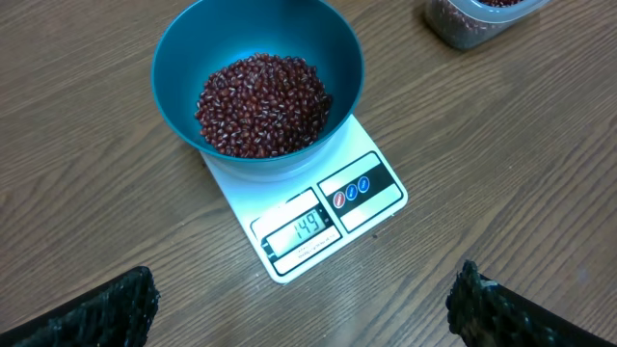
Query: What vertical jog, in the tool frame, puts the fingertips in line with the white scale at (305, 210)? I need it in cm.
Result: 9 down
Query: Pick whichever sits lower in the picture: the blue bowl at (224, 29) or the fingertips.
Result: the fingertips
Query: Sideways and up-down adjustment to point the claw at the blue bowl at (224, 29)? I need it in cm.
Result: 8 to the left, 7 up
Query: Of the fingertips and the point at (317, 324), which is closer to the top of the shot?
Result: the fingertips
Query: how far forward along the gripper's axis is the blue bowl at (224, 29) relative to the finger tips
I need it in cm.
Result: 25
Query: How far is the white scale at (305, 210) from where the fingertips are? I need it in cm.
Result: 20
